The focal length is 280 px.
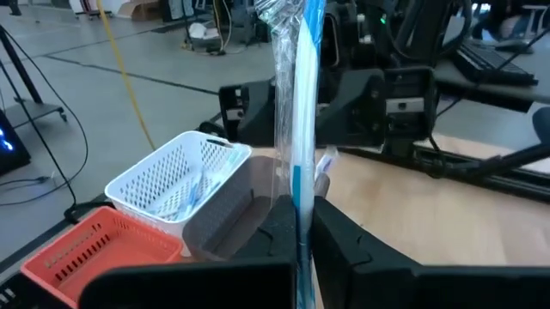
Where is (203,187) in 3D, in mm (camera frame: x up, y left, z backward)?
(-55, 133, -502)

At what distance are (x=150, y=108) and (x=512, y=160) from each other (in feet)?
8.886

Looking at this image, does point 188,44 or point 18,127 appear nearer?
point 18,127

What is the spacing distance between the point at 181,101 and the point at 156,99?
266 mm

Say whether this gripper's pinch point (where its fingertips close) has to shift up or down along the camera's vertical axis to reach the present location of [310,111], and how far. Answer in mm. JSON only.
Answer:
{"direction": "up", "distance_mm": 35}

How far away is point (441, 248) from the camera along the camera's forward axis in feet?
1.324

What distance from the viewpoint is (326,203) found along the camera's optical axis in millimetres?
98

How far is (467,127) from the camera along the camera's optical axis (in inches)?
86.85

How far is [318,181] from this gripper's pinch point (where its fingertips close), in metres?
0.298

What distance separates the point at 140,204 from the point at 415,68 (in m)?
0.424

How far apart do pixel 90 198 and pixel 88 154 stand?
51.3 centimetres

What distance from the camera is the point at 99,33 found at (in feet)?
15.466

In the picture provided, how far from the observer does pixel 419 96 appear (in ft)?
0.672

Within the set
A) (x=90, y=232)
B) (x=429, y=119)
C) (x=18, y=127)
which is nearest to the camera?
(x=429, y=119)

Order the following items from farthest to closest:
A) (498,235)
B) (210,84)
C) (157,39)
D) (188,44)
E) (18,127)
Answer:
(157,39)
(188,44)
(210,84)
(18,127)
(498,235)

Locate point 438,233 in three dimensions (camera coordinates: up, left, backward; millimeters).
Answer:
(-117, -250, -427)

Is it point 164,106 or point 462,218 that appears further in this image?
point 164,106

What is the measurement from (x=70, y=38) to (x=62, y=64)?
113.0 centimetres

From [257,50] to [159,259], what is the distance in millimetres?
4160

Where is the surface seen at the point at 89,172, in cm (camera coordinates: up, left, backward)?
(-10.4, 124.3, -183.1)

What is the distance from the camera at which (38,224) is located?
149.0 centimetres

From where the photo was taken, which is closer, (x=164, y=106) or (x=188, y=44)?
(x=164, y=106)

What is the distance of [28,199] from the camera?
1648 millimetres

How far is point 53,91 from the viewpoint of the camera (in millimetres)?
2798

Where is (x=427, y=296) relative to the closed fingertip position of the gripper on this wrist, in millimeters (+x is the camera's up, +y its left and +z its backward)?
(1, -10, 73)

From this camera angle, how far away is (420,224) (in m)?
0.441

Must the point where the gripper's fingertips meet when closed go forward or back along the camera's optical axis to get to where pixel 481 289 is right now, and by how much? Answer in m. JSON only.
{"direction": "back", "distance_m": 0.074}
